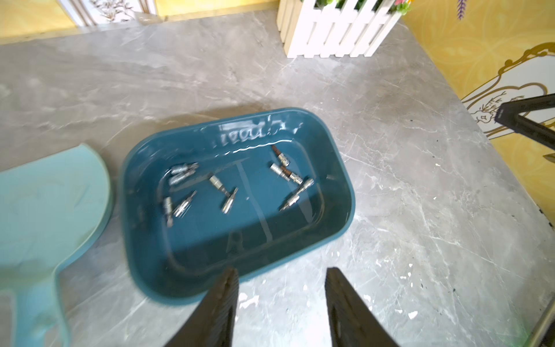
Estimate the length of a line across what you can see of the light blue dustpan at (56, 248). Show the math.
True size ≈ 17.7 cm
Endpoints: (56, 153), (56, 323)
Size in the image = 323 − 153 = 170 px
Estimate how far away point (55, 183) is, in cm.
23.0
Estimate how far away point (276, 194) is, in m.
0.287
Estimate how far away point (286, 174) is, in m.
0.296
